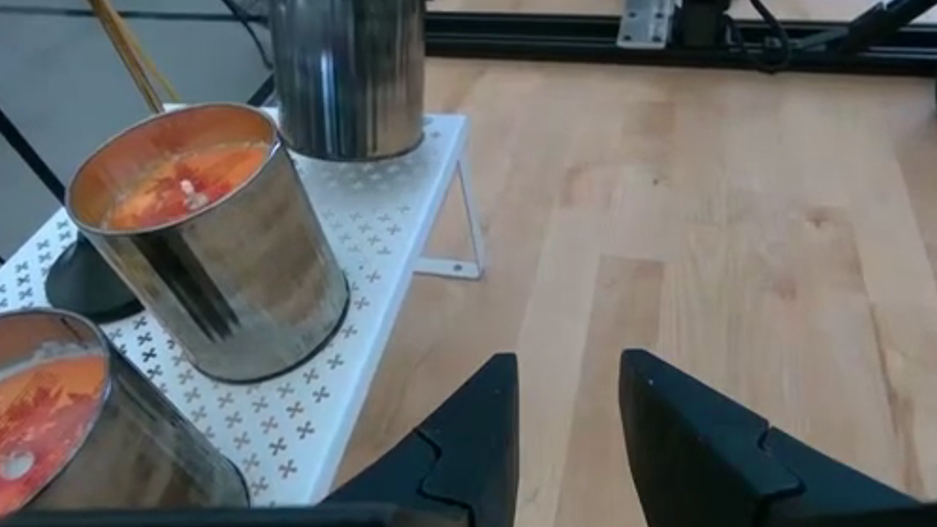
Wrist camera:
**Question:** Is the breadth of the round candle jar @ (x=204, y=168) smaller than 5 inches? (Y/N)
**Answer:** Y

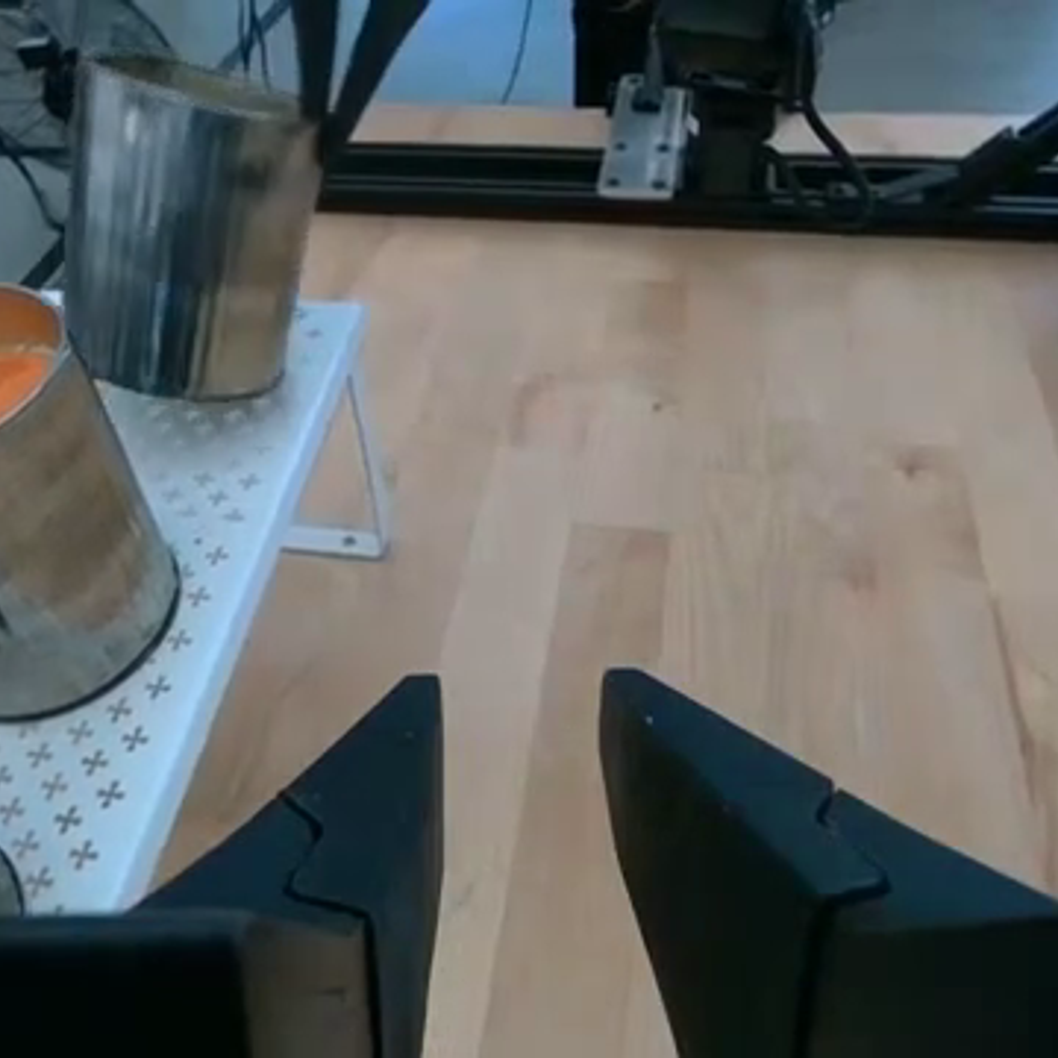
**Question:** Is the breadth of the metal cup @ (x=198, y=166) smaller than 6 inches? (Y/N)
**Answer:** Y

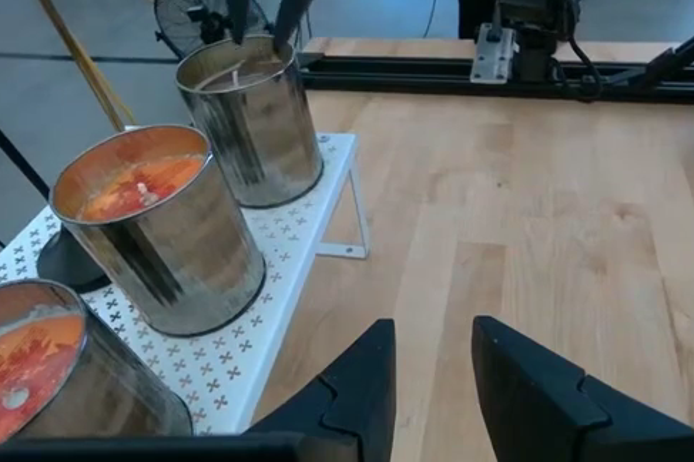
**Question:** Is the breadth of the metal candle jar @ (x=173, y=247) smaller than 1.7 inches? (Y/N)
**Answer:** N

